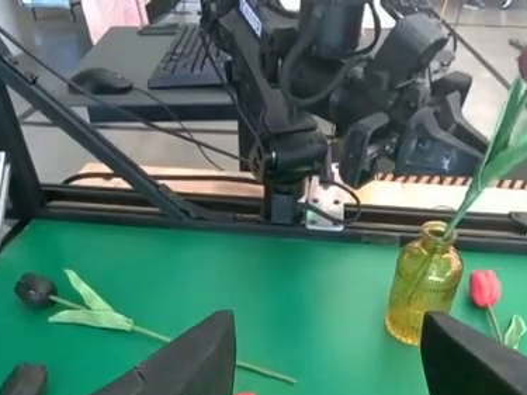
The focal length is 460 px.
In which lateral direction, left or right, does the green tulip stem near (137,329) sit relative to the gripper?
Left.
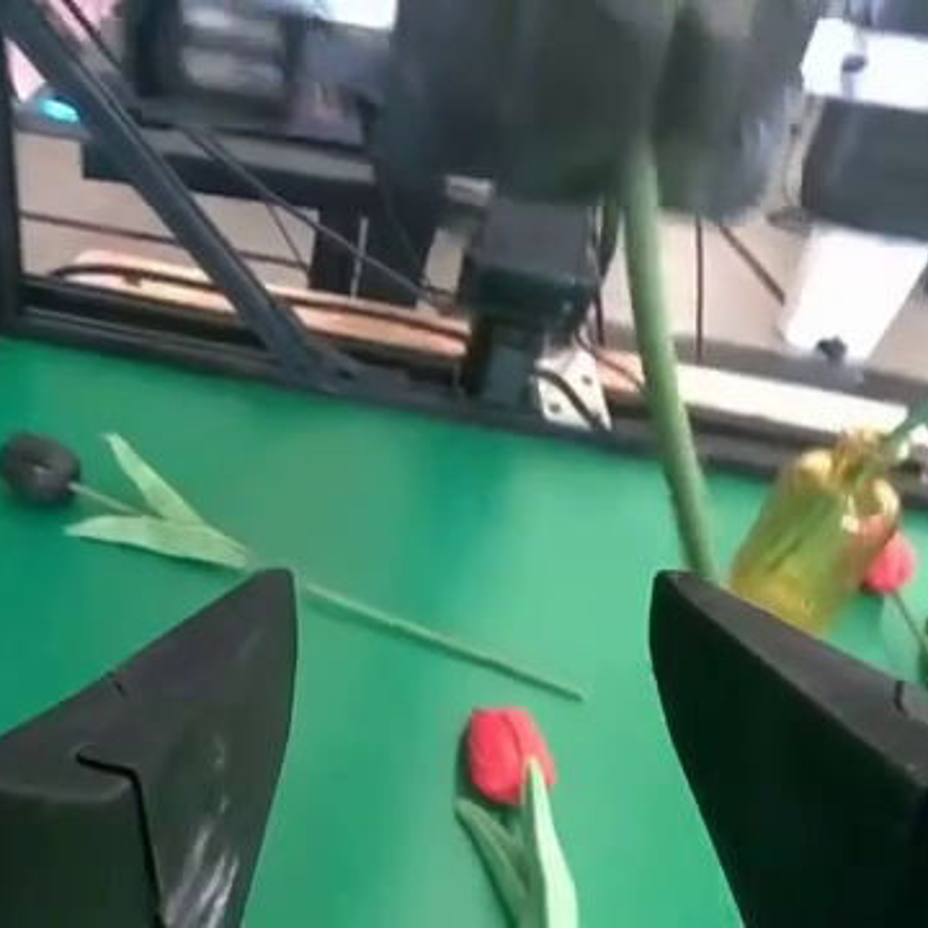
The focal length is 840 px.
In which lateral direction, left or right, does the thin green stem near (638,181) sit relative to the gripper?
Right.
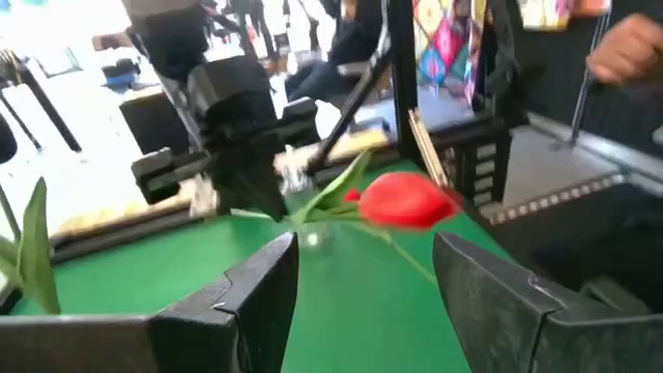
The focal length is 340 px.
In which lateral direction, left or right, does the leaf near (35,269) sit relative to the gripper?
Left.
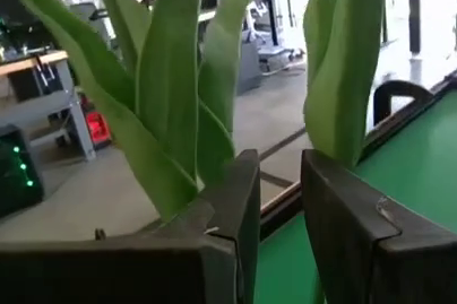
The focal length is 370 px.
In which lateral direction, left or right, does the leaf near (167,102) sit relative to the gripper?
Left.
